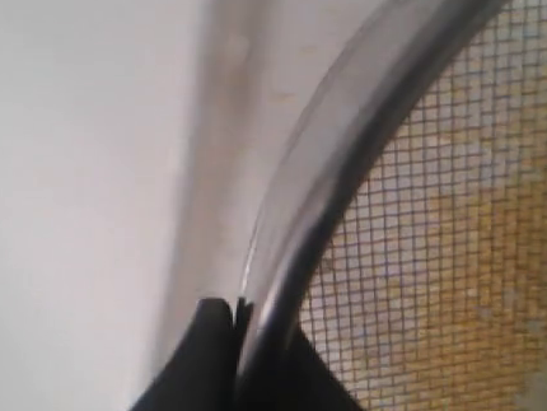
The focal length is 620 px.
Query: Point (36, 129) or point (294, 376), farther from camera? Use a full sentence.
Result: Between point (36, 129) and point (294, 376), the more distant from the lens is point (36, 129).
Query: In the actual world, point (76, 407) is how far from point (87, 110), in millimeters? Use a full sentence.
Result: The direct distance between point (76, 407) and point (87, 110) works out to 97 mm.
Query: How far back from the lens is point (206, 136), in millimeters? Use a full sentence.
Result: From where the picture was taken, point (206, 136) is about 184 mm away.
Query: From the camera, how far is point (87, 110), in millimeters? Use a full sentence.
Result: Point (87, 110) appears at a camera distance of 181 mm.
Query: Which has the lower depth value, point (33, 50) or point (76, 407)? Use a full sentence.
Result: From the camera's viewpoint, the closer of point (33, 50) and point (76, 407) is point (33, 50).
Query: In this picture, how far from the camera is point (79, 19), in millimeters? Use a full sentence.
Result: Point (79, 19) sits 174 mm from the camera.
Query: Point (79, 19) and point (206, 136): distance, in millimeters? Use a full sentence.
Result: The Euclidean distance from point (79, 19) to point (206, 136) measures 49 mm.
